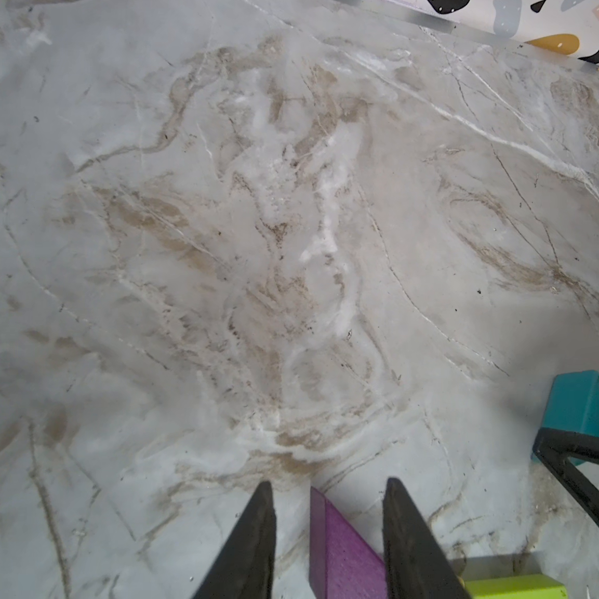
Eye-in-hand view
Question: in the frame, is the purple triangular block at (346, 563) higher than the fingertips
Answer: no

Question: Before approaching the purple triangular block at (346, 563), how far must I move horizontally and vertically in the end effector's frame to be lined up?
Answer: 0.007 m right, then 0.069 m down

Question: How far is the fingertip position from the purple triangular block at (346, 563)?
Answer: approx 0.072 m

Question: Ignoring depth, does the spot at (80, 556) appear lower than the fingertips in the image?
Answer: yes

